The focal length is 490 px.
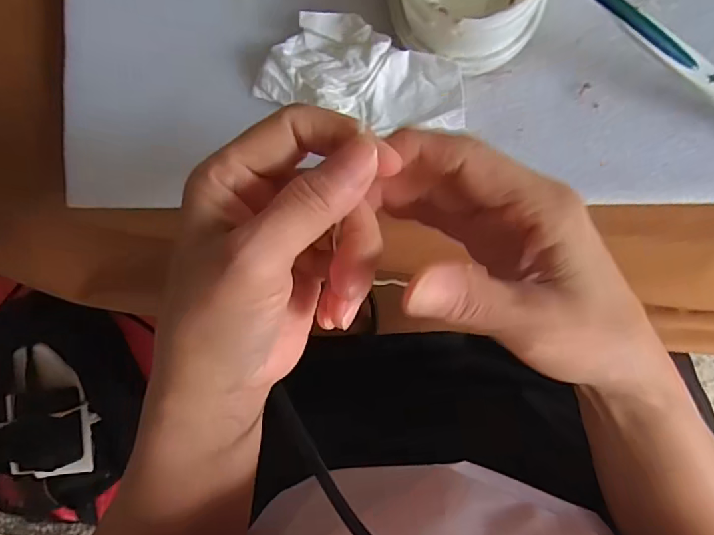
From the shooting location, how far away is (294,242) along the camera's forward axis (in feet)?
0.508

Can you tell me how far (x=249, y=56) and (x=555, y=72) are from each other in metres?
0.167

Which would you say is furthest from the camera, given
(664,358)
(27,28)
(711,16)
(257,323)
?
(27,28)

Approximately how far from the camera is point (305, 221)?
15.3 cm

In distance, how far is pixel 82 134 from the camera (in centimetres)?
29.1

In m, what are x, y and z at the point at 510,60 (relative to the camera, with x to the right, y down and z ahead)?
(0.083, -0.112, 0.271)

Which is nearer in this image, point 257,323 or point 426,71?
point 257,323

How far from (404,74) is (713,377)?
0.955 metres

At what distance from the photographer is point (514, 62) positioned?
0.272 metres

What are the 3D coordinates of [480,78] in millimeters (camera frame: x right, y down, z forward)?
(67, -103, 272)

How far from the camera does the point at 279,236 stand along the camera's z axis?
15.1 cm

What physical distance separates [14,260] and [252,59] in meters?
0.280

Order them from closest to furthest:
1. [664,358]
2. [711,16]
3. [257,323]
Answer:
[257,323] < [664,358] < [711,16]

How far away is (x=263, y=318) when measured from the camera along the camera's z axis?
15.7 centimetres

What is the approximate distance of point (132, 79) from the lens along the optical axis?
305mm

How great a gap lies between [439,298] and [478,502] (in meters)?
0.131

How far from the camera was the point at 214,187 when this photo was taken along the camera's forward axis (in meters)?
0.163

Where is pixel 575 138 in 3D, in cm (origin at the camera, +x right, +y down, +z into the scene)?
(11.7, -7.0, 26.8)

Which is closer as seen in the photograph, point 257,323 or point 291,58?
point 257,323

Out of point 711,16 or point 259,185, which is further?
point 711,16

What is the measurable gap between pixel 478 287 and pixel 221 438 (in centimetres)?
11.9

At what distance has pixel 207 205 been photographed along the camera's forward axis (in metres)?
0.161

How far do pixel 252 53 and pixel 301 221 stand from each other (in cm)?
16.7
